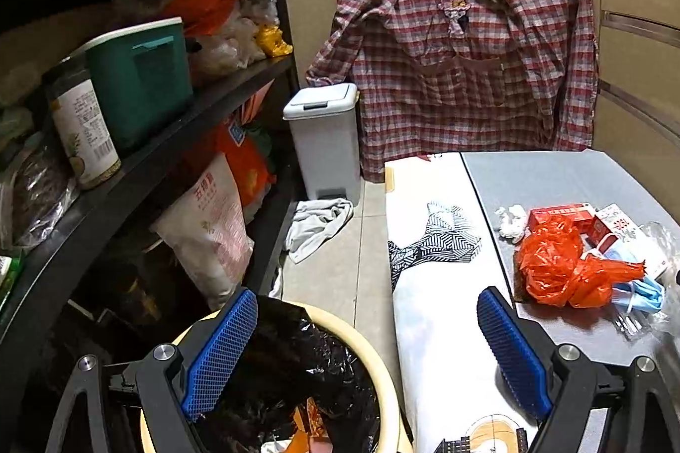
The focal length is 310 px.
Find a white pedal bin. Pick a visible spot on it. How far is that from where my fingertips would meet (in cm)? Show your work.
Where the fingertips would meet: pixel (367, 285), depth ~ 13.1 cm
White pedal bin: pixel (326, 141), depth ~ 81.7 cm
Ahead = object depth - fingertip depth = 81.7 - 13.1 = 68.6 cm
Right of the fingertips ~ -11.4 cm
Down from the fingertips ~ -21.0 cm
Distance = sqrt(ahead**2 + right**2 + down**2) = sqrt(68.6**2 + (-11.4)**2 + (-21.0)**2) = 72.6 cm
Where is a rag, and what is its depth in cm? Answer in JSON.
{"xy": [318, 226], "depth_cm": 85.8}
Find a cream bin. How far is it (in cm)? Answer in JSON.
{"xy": [394, 409], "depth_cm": 22.2}
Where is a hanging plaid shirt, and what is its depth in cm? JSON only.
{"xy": [467, 56], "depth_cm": 79.5}
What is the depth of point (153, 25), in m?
0.292
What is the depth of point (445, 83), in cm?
88.1
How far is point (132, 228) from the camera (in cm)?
36.8
